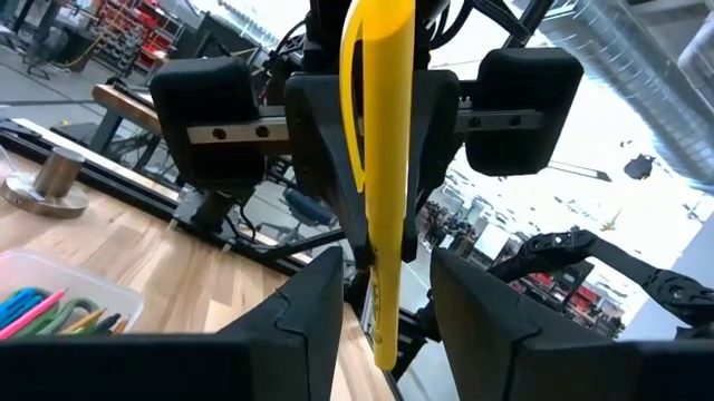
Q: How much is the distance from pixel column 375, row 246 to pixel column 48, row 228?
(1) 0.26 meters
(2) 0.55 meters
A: 2
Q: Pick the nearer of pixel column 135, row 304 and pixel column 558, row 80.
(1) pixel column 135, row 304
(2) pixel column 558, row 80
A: 2
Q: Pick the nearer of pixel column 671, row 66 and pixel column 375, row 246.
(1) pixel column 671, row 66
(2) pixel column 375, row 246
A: 2
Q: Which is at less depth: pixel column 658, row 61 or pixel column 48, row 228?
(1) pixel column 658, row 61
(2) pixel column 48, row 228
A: 2
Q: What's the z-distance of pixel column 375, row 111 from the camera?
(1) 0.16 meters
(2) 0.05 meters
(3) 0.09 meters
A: 3
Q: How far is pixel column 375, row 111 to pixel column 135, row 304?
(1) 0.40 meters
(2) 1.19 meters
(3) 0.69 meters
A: 1
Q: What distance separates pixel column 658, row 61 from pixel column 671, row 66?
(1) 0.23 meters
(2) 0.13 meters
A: 2
